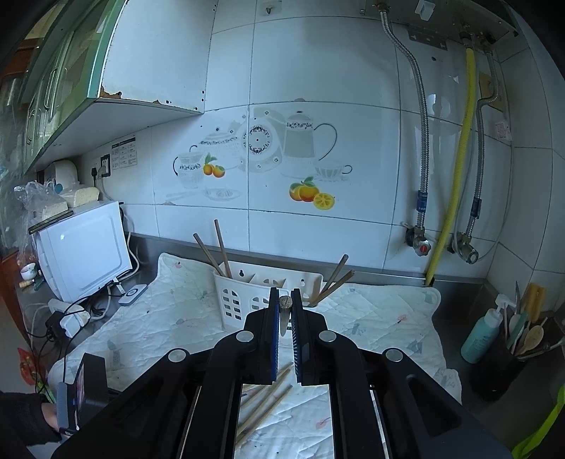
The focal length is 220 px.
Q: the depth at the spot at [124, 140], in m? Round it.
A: That's 0.54 m.
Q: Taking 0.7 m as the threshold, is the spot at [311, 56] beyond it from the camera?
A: No.
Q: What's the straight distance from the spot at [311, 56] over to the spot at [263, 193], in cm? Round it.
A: Close to 34 cm.
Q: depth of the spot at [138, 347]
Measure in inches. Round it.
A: The camera is 13 in from the spot at [138, 347].
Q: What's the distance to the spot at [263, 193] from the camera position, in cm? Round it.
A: It's roughly 48 cm from the lens.
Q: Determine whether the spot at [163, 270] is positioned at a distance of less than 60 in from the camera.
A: Yes.
